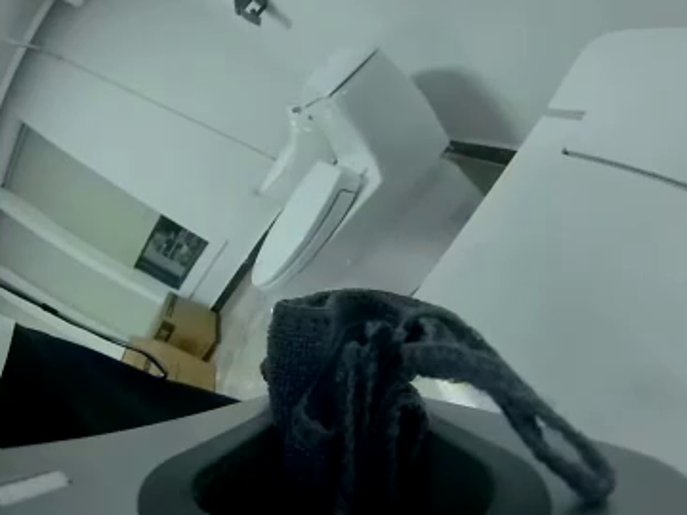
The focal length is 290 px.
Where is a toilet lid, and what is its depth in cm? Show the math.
Pixel: (319, 203)
Edges: (266, 283), (342, 168)
Size in the image = sqrt((342 - 266)^2 + (283 - 168)^2) = 138 px
Physical size ≈ 36.2 cm
Depth = focal length * physical size / size in the image = 290 * 36.2 / 138 = 76.1 cm
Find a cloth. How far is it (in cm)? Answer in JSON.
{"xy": [340, 380], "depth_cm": 7.6}
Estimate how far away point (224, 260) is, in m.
2.495
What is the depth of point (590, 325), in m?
0.150
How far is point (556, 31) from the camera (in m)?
0.362
